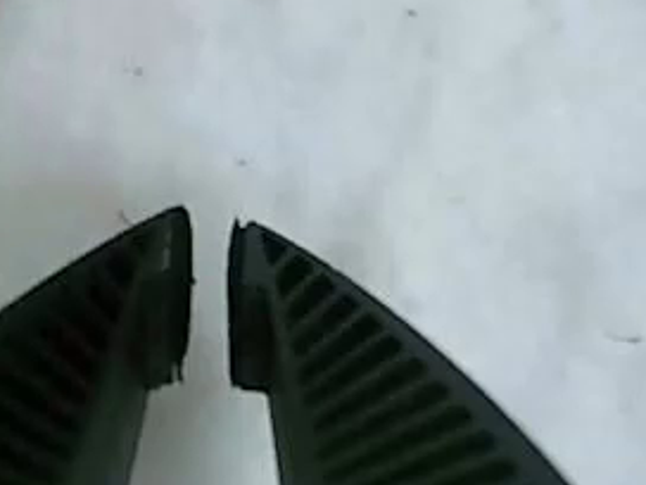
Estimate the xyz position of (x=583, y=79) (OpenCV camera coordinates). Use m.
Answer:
(0.037, -0.023, 0.157)

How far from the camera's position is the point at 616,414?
0.510 ft

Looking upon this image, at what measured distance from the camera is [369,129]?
0.16m

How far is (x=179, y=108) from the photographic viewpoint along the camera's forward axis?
6.11 inches

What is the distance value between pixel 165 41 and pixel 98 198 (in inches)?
0.98

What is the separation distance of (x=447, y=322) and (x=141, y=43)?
5.9 centimetres

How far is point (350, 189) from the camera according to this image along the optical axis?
6.13 inches

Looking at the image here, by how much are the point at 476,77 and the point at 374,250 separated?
0.03 m

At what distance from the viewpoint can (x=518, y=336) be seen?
0.510 ft

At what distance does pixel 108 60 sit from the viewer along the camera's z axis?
155mm

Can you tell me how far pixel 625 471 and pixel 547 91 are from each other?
5.3cm

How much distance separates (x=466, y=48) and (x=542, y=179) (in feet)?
0.07

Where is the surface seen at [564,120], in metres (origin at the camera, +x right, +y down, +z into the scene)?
(0.034, -0.018, 0.157)

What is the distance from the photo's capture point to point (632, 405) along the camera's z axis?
6.13 inches

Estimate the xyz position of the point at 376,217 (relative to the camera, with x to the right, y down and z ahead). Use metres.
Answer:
(0.008, -0.004, 0.155)

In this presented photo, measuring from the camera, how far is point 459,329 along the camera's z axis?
0.510ft

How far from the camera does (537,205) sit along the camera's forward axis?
15.6 centimetres

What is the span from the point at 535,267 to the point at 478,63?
0.03m
